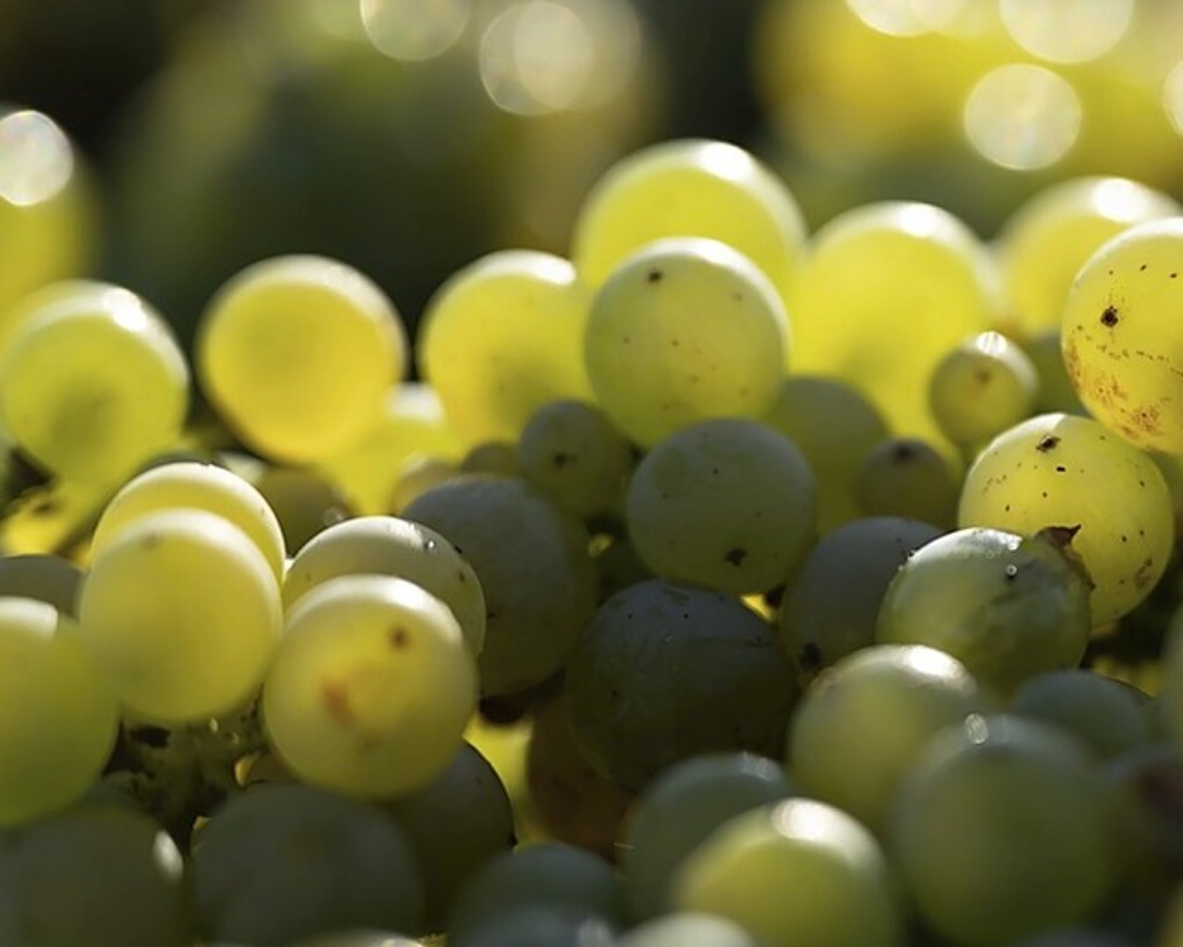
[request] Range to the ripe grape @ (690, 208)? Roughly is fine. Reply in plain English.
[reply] It's about 19 cm away.
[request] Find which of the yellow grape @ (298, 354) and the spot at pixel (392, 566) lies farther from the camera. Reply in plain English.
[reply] I'd go with the yellow grape @ (298, 354).
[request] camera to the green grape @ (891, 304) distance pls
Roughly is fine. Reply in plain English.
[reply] 19 cm.
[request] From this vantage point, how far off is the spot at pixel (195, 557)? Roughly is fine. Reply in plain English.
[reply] It's about 15 cm away.
